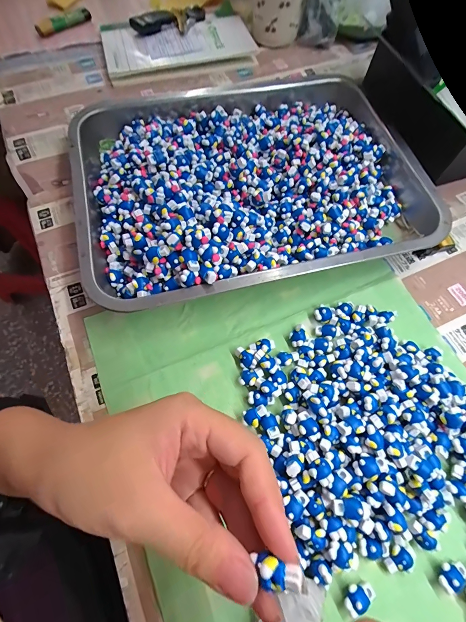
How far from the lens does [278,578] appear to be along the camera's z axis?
0.121 metres

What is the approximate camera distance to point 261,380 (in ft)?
0.829

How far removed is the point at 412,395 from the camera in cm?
24.4

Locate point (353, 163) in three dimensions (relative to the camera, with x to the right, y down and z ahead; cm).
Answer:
(12.7, -15.6, 32.4)

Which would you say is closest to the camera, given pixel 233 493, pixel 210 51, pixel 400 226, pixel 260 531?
pixel 260 531

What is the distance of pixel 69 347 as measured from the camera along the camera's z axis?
0.273 meters

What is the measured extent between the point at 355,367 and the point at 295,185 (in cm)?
19.6

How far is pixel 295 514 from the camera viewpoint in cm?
20.7

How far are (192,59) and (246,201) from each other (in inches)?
9.16

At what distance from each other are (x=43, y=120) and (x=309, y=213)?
342mm

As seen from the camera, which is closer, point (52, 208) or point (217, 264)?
point (217, 264)

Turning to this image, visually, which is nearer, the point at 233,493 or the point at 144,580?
the point at 233,493

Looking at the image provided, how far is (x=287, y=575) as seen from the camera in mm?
122

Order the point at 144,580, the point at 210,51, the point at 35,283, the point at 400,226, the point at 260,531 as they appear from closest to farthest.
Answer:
the point at 260,531
the point at 144,580
the point at 400,226
the point at 210,51
the point at 35,283

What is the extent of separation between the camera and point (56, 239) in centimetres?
32.0

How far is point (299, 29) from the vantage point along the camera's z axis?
1.387 ft

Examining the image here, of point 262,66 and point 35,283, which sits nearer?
point 262,66

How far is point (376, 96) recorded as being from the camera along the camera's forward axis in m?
0.386

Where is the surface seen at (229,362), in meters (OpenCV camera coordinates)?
(-0.003, 0.045, 0.270)

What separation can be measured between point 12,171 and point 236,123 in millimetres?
266

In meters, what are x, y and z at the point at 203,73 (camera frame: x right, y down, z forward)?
(-0.039, -0.309, 0.398)

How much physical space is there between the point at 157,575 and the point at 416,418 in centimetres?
21.8

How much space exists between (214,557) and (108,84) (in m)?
0.490
